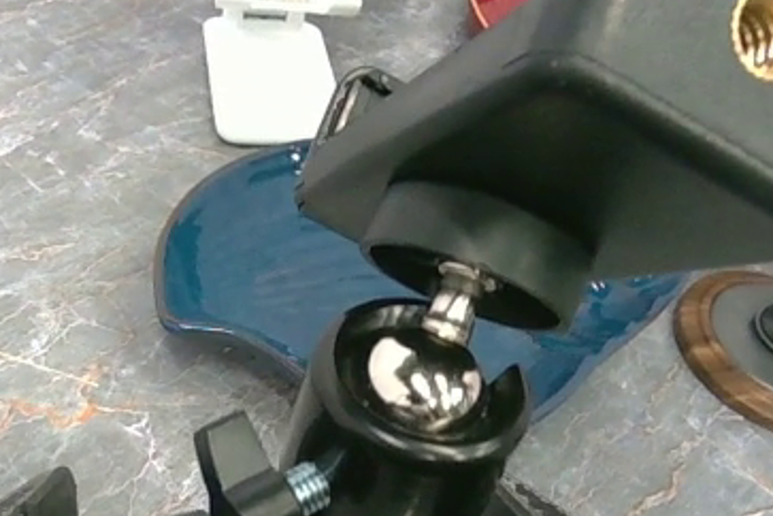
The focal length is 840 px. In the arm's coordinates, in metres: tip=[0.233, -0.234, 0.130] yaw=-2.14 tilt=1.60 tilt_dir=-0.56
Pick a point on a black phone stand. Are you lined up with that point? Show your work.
Black phone stand: pixel (407, 425)
Spot straight below the gripper: (271, 489)
Offset right in the image ≈ 0.009 m
Offset up in the image ≈ -0.025 m, after correcting for the viewing angle (in raw pixels, the point is above the landing spot)
Image right, in the arm's axes = (cos(yaw), sin(yaw)) = (cos(-2.14), sin(-2.14)) = (-0.539, -0.842)
Image up, in the arm's axes = (-sin(yaw), cos(yaw)) = (0.842, -0.539)
Move = offset right · image right + offset up · image up = 0.009 · (-0.539, -0.842) + (-0.025) · (0.842, -0.539) = (-0.026, 0.006) m
Goal = tip + move = (0.233, -0.234) + (-0.026, 0.006) = (0.207, -0.228) m
Length of the move = √((-0.026)² + 0.006²) = 0.027 m
Lined up (within 0.02 m)? 0.027 ≥ 0.02, so no
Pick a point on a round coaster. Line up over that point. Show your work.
Round coaster: pixel (739, 378)
Spot straight below the gripper: (271, 489)
Offset right in the image ≈ 0.204 m
Offset up in the image ≈ 0.143 m
Image right, in the arm's axes = (cos(yaw), sin(yaw)) = (cos(-2.14), sin(-2.14)) = (-0.539, -0.842)
Image up, in the arm's axes = (-sin(yaw), cos(yaw)) = (0.842, -0.539)
Move = offset right · image right + offset up · image up = 0.204 · (-0.539, -0.842) + 0.143 · (0.842, -0.539) = (0.010, -0.249) m
Goal = tip + move = (0.233, -0.234) + (0.010, -0.249) = (0.243, -0.483) m
Length of the move = √(0.010² + (-0.249)²) = 0.249 m
Lined up before the move (within 0.02 m)? 0.249 ≥ 0.02, so no
